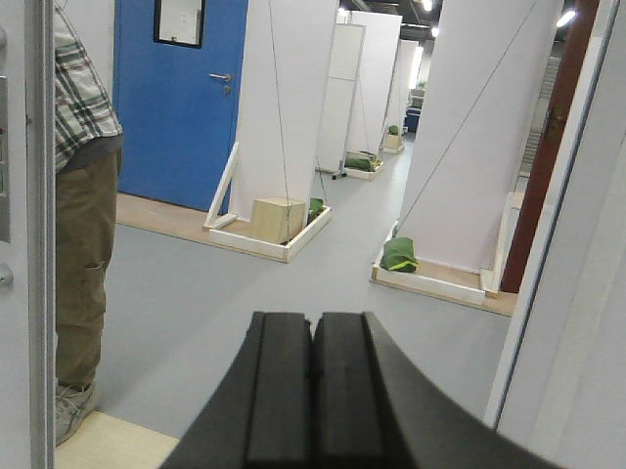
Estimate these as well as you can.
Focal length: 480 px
1. what depth is the point at 314,50 at
approx. 3.14 m
2. How do the point at 89,375 and the person near 83,216 compare, which is closer to the camera?
the person near 83,216
3. what depth is the point at 81,430 at
approx. 1.44 m
4. the camera and the point at 156,73 more than 2 m apart? Answer yes or no.
yes
